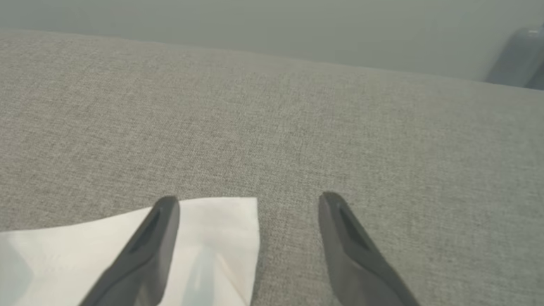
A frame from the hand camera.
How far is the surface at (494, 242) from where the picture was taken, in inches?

5.0 inches

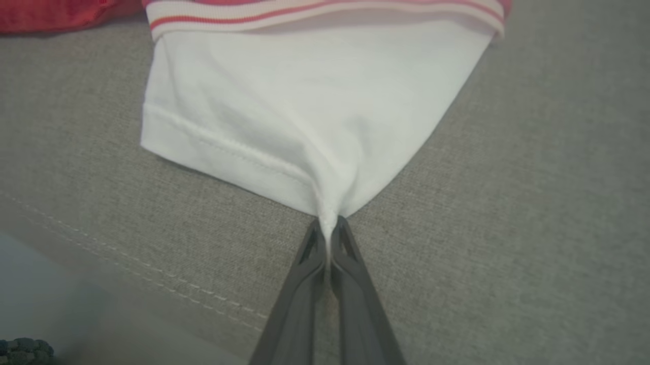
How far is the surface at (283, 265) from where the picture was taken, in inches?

3.8 inches

